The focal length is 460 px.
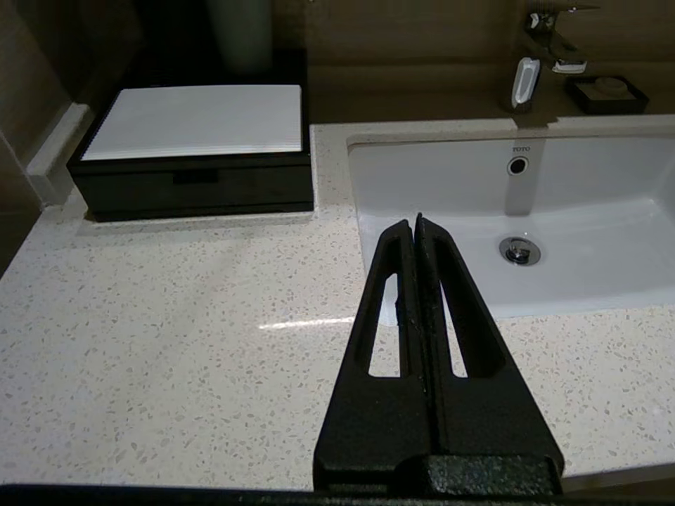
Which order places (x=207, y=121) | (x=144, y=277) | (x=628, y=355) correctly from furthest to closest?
(x=207, y=121) → (x=144, y=277) → (x=628, y=355)

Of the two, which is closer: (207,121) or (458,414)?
(458,414)

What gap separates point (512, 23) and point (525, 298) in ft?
1.217

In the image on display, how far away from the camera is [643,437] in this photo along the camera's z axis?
11.61 inches

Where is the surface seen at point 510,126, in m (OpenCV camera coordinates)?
(0.230, -0.169, 0.592)

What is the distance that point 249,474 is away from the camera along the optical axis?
29.3cm

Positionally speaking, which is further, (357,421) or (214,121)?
(214,121)

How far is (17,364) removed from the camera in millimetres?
355

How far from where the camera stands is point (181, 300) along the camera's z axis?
39.4 centimetres

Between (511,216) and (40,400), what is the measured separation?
0.598 m

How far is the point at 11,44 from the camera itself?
44.7cm

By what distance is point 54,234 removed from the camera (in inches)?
17.80

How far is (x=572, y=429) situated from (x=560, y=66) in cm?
38.7

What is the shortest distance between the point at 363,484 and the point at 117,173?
42.2cm

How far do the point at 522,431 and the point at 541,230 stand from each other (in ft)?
2.127

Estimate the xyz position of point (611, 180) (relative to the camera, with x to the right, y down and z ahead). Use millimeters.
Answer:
(402, -106, 641)

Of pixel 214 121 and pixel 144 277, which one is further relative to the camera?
pixel 214 121

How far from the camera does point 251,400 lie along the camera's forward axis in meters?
0.329

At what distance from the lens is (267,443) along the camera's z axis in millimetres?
307

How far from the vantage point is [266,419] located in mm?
318

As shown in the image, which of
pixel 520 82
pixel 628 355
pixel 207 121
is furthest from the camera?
pixel 520 82

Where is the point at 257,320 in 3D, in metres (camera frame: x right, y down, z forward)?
(-0.064, 0.055, 0.377)

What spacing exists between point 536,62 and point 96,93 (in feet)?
1.780
